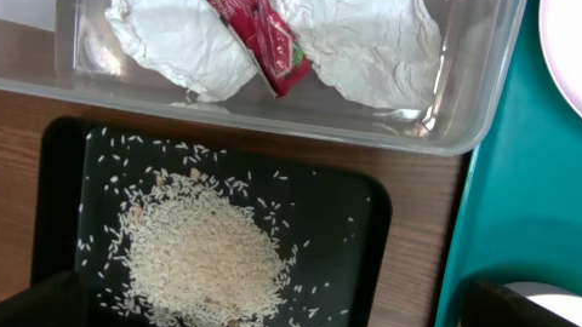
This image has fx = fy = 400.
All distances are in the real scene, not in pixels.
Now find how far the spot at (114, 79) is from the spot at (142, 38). Around 5.1 cm.
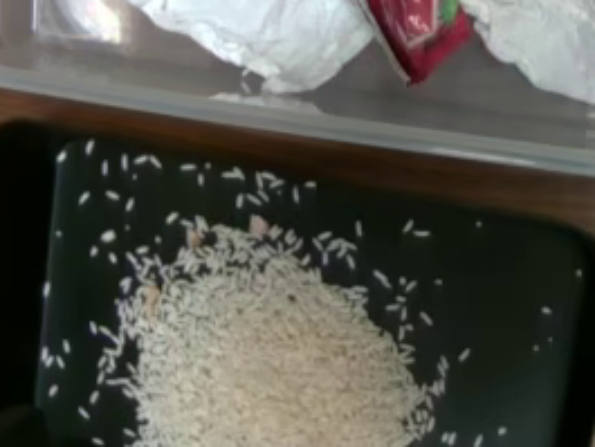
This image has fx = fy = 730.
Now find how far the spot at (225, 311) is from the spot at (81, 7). Around 15.3 cm.
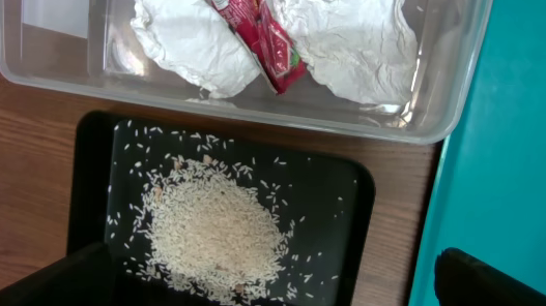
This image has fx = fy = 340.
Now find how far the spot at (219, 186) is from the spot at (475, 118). Around 23.0 cm.
